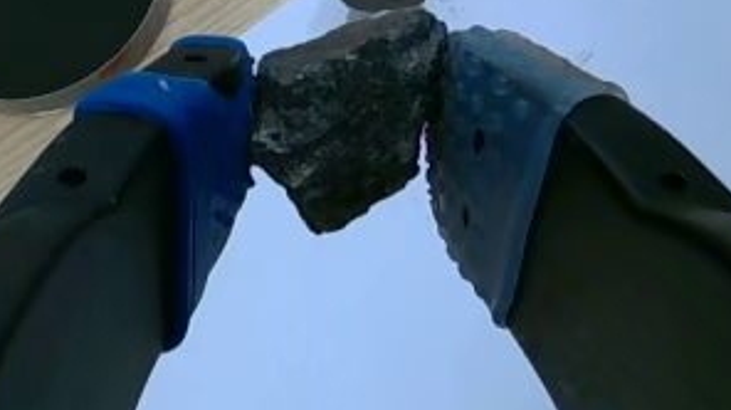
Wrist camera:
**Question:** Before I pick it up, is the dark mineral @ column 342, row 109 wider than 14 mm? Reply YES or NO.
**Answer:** YES

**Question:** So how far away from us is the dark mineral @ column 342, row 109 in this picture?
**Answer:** 131 mm

